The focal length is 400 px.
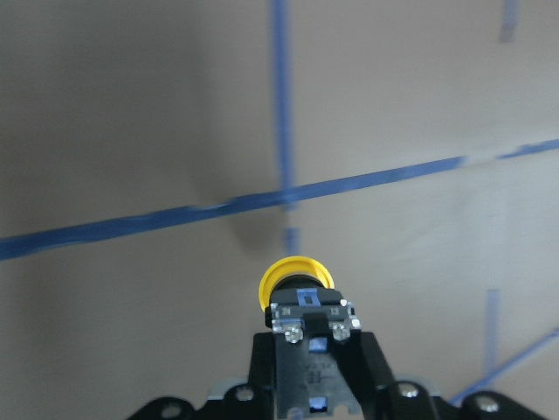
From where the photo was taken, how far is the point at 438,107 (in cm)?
30.3

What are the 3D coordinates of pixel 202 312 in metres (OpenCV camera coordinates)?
(-0.048, 0.061, 0.245)

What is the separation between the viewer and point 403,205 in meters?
0.30

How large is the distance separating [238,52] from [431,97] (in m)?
0.15

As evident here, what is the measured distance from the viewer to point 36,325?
20.8 centimetres

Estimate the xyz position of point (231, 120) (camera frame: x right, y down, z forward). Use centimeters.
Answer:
(-3.0, -5.3, 23.7)

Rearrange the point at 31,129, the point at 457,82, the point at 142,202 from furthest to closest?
1. the point at 457,82
2. the point at 142,202
3. the point at 31,129

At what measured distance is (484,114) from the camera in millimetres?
327

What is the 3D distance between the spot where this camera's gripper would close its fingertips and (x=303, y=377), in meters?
0.03

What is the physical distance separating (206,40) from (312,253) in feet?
0.48

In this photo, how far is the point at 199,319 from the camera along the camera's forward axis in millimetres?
245

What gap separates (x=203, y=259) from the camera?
9.48 inches

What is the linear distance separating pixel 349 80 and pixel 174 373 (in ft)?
0.70

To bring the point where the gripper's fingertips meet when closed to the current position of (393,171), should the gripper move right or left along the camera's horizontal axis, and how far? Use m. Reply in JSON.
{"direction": "right", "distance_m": 0.069}

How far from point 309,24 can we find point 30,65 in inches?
6.12

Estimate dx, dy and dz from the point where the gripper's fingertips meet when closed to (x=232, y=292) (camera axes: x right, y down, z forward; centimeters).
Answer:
(-4.3, -0.7, 9.1)

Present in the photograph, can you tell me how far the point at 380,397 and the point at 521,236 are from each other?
328 mm

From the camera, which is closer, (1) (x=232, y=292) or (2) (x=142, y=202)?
(2) (x=142, y=202)

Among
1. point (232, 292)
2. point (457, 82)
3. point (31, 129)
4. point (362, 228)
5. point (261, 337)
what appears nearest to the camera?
point (261, 337)

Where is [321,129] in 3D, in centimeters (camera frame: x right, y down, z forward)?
(2.6, -5.4, 26.3)

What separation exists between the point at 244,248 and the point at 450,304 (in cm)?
19.6

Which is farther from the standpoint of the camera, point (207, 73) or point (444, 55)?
point (444, 55)

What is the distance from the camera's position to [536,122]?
362mm

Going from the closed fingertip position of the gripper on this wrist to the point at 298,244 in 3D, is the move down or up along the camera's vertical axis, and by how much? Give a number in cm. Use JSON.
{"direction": "up", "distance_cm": 3.6}

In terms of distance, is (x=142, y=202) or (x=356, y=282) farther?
(x=356, y=282)

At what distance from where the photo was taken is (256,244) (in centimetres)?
25.4

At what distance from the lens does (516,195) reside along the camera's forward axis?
368mm
